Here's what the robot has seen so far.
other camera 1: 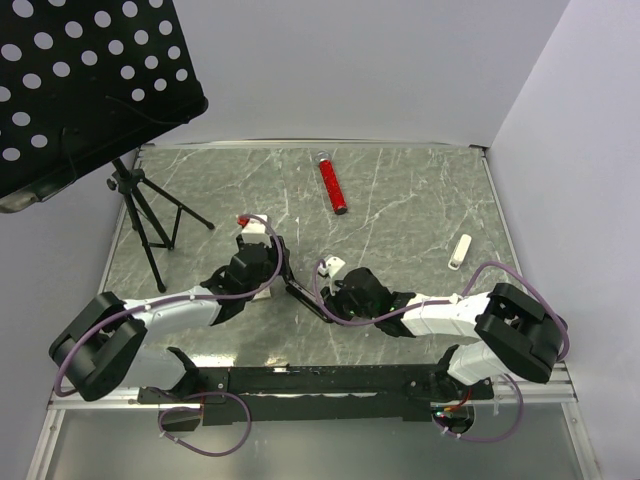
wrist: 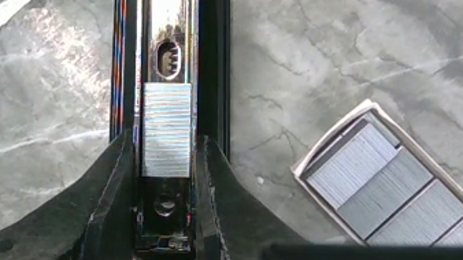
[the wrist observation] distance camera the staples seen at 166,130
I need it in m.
approximately 0.138 m

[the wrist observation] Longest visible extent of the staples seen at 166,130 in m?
approximately 0.024 m

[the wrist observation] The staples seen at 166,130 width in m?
approximately 0.013 m

